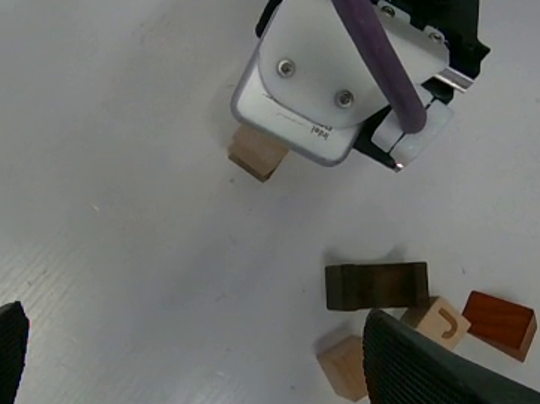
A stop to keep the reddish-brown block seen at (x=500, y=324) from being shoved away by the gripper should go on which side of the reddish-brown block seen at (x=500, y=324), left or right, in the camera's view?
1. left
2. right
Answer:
2.
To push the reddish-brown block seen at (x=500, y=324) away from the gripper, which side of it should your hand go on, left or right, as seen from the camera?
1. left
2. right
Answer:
1.
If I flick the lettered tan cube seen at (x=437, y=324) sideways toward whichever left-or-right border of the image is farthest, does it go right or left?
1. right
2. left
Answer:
2.
